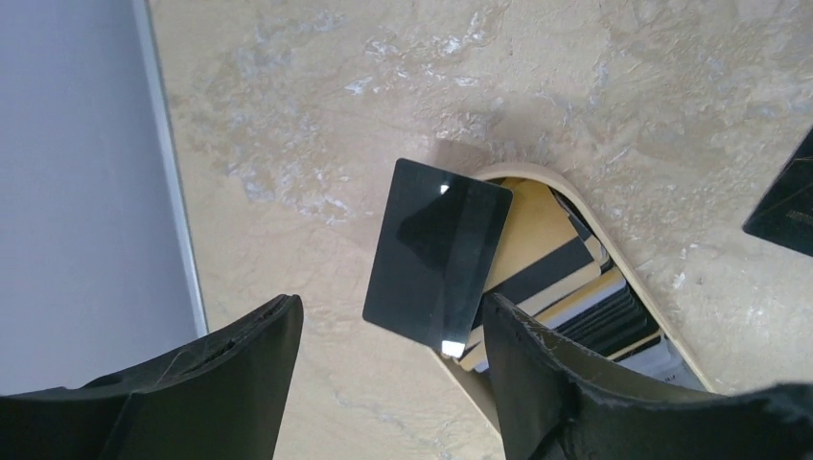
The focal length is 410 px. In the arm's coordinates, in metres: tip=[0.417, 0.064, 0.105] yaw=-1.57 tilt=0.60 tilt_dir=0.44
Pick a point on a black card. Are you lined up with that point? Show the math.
Black card: at (447, 208)
Spot straight below the gripper: (424, 259)
Error right in the image ≈ 0.010 m
Error up in the image ≈ 0.025 m
Image right, in the arm's axes = (cos(yaw), sin(yaw)) = (cos(-1.57), sin(-1.57)) = (0.001, -1.000)
Image up, in the arm's axes = (-sin(yaw), cos(yaw)) = (1.000, 0.001)
Move = error right * image right + error up * image up = 0.010 * (0.001, -1.000) + 0.025 * (1.000, 0.001) = (0.025, -0.010) m
Goal = tip + move = (0.417, 0.064) + (0.025, -0.010) = (0.442, 0.054) m
Distance to move = sqrt(0.025^2 + (-0.010)^2) = 0.027 m
Lined up (within 0.02 m)? 0.027 >= 0.02, so no
